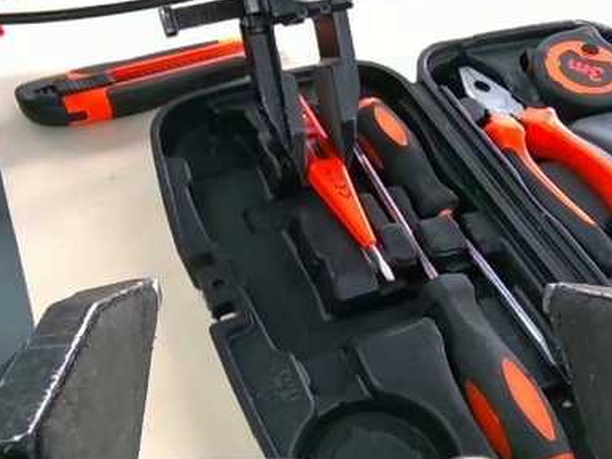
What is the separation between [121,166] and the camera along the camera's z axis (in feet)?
1.050

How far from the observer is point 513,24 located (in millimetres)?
396

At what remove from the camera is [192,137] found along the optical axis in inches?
12.28

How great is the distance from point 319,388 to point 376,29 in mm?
252

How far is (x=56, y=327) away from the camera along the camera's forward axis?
2.90 inches

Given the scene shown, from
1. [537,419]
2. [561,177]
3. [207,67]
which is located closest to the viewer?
[537,419]

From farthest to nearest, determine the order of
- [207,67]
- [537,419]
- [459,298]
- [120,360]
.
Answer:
1. [207,67]
2. [459,298]
3. [537,419]
4. [120,360]

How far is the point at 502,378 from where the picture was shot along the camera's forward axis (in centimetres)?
21.8

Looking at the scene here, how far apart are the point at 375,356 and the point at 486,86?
0.181 meters

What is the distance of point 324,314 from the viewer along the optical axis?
0.811 ft

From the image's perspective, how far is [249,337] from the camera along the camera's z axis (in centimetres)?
23.2

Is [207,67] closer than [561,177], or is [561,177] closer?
[561,177]

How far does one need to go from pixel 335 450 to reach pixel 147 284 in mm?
128

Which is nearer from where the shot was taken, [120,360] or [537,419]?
[120,360]

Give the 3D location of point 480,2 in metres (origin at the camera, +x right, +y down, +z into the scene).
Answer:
(0.112, -0.144, 0.416)

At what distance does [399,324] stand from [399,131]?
0.107m

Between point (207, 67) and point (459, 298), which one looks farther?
point (207, 67)

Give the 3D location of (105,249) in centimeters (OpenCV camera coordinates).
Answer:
(-8.8, 0.9, 28.1)

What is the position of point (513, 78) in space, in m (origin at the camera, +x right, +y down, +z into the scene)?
(0.110, -0.079, 0.342)

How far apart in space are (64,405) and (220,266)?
7.35 inches

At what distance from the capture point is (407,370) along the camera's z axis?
0.221 m

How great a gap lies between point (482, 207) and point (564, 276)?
0.050 meters

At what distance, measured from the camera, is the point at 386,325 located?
0.247 metres
